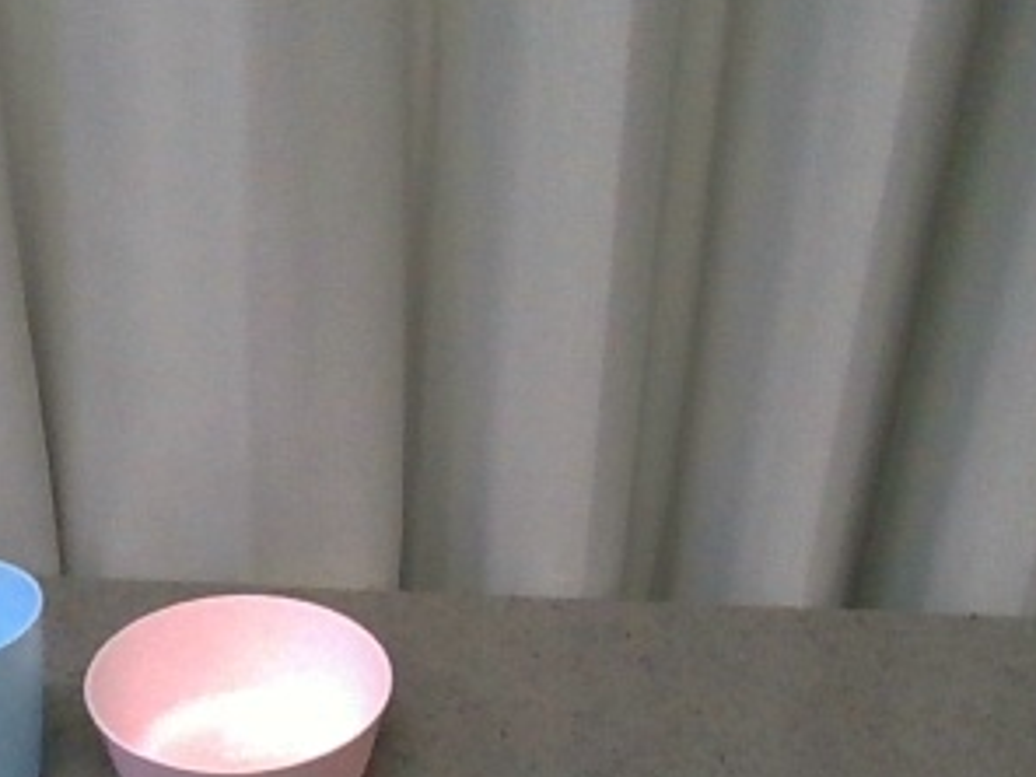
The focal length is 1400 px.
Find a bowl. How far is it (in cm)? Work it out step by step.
Location: (236, 705)
Opposite edges: (96, 719), (379, 719)
Span in the image = 379 − 96 = 283 px
Real span ≈ 11.4 cm
Depth = focal length × real span / span in the image = 1400 × 11.4 / 283 = 56.4 cm
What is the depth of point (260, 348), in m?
0.629
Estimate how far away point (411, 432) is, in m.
0.689
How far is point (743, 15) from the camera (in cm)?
59.1
